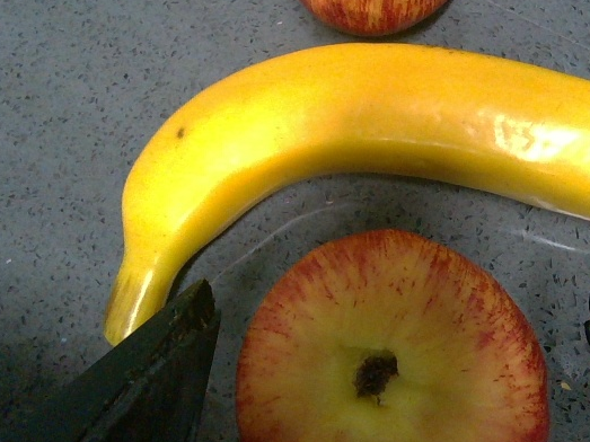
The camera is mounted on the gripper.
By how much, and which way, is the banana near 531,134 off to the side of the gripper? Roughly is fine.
Right: 4 centimetres.

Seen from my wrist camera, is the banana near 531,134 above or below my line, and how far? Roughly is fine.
Up: 2 centimetres.

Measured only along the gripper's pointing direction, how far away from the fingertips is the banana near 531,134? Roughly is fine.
Approximately 3 centimetres.

